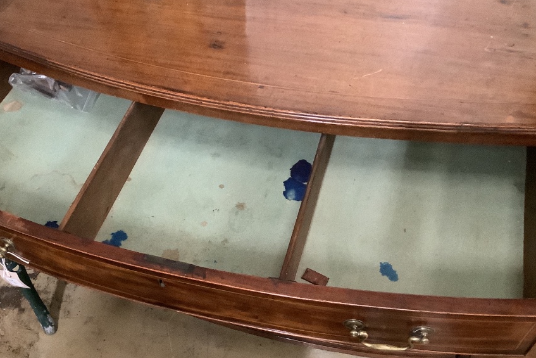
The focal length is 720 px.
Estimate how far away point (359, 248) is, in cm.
115.4
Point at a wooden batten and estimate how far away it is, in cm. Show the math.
Location: (306, 209)
Edge pixels: (285, 279), (328, 135)
Size in pixels = √((328 - 285)² + (279 - 135)²) = 150 px
True size ≈ 23.2 cm
Depth = focal length · true size / size in pixels = 720 · 23.2 / 150 = 111.4 cm
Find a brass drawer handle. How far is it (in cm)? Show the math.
Location: (411, 339)
Edge pixels: (349, 333), (430, 341)
Size in pixels = √((430 - 349)² + (341 - 333)²) = 81 px
True size ≈ 11.1 cm
Depth = focal length · true size / size in pixels = 720 · 11.1 / 81 = 98.7 cm
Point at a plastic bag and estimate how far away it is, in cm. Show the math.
Location: (55, 89)
Edge pixels: (10, 75), (94, 102)
Size in pixels = √((94 - 10)² + (102 - 75)²) = 88 px
True size ≈ 16.8 cm
Depth = focal length · true size / size in pixels = 720 · 16.8 / 88 = 137.5 cm
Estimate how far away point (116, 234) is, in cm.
118.3
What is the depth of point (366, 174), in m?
1.243
